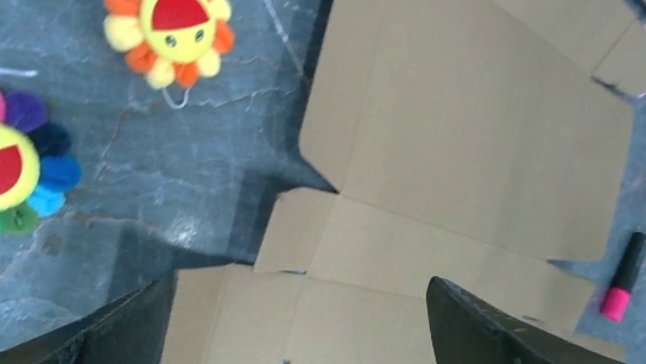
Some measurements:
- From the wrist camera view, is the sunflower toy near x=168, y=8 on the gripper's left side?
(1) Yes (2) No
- (1) Yes
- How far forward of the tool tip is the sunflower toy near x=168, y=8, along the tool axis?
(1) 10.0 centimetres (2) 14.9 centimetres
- (2) 14.9 centimetres
